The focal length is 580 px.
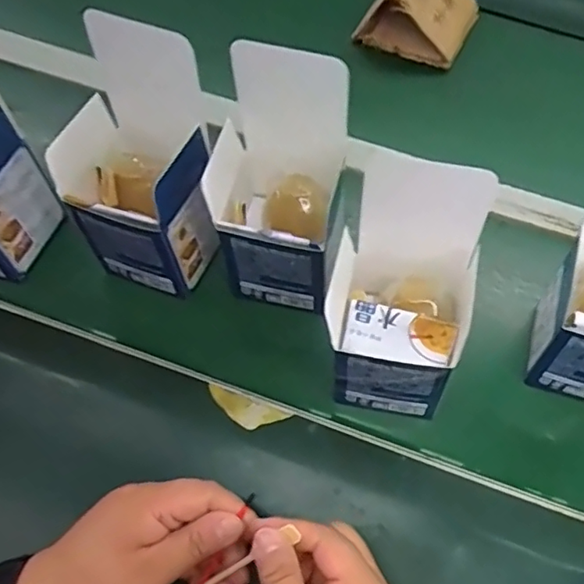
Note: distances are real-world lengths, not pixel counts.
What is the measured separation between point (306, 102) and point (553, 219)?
0.281 m

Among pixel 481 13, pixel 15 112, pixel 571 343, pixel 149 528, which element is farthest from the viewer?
pixel 481 13

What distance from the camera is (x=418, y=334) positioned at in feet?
1.298

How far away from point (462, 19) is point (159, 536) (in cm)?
62.8

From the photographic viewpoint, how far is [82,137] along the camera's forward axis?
18.35 inches

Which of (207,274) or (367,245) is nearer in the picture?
(367,245)

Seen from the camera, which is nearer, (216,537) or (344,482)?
(216,537)

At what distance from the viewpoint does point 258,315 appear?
515 millimetres

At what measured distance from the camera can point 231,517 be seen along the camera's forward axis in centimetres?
34.5

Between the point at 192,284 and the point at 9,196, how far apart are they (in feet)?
0.482

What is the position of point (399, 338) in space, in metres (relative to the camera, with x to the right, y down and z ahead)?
(0.077, 0.033, 0.402)

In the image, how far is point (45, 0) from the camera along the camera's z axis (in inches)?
29.58

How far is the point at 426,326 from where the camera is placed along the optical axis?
0.392 meters

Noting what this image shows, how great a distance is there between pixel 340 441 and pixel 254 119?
10.03 inches

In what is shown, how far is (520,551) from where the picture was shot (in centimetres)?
37.7

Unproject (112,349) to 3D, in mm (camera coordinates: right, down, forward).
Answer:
(-140, 48, 477)

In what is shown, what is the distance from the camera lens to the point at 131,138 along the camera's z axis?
506 mm

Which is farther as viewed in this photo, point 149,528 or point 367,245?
point 367,245

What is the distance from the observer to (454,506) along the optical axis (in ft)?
1.294

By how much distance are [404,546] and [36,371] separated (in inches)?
12.47

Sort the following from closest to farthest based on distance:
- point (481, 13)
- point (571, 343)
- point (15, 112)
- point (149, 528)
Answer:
point (149, 528), point (571, 343), point (15, 112), point (481, 13)

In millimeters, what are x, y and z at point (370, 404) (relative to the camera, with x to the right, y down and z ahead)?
(63, 89, 444)
